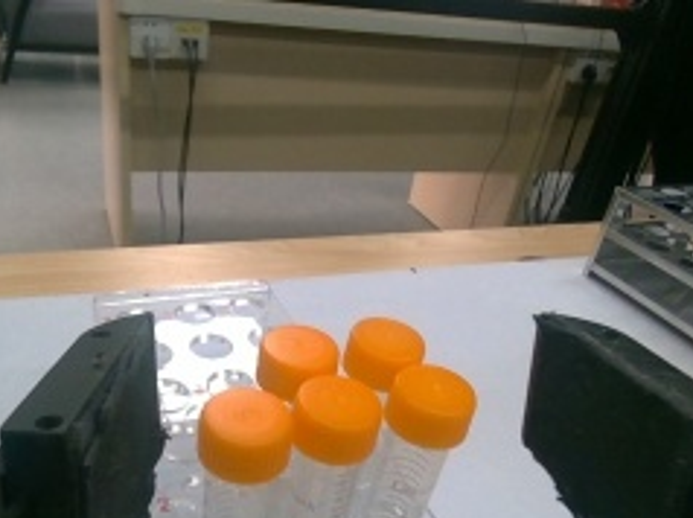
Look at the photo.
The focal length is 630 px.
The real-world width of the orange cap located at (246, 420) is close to 0.8 in.
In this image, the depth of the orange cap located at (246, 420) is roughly 5.4 in.
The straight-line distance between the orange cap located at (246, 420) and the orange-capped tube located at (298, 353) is 1.1 in.
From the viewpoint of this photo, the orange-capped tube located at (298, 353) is 6.3 in away.
